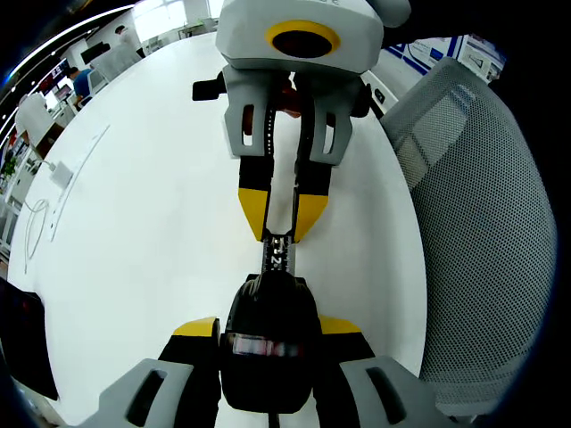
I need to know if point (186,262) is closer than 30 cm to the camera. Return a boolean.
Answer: True
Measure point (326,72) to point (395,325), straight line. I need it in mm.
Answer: About 211 mm
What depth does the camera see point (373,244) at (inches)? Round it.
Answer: About 7 in
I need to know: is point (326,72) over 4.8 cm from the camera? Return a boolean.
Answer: True
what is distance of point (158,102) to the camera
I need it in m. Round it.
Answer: About 0.29 m
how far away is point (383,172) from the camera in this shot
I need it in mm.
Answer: About 207 mm
